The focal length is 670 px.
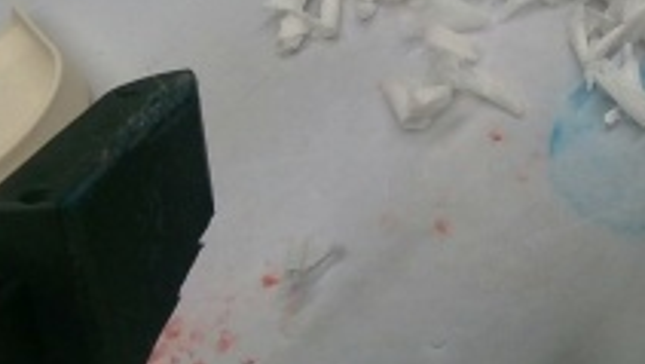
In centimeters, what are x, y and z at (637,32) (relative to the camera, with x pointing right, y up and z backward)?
(8.4, 4.0, -16.5)

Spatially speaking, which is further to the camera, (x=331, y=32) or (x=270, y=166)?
(x=331, y=32)

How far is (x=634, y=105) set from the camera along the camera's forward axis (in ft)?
0.516

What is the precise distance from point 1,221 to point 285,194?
115 millimetres

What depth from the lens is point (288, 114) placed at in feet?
0.670

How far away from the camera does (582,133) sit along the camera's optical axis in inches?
6.35

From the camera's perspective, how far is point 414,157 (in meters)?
0.178

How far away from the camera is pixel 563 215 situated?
15.1 cm

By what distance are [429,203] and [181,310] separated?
6.9 cm

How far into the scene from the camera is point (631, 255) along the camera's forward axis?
140mm

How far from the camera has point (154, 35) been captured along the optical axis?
0.836ft

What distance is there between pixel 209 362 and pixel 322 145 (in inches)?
2.57

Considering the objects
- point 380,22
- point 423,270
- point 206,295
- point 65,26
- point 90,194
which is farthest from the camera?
point 65,26

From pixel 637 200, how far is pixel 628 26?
0.164 ft

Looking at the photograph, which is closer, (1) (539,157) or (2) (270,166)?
(1) (539,157)

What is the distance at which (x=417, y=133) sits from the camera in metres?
0.182

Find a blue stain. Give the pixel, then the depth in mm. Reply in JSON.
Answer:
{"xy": [612, 145], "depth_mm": 156}

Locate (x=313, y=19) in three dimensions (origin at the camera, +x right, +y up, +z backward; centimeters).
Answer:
(-0.2, 5.5, -22.5)
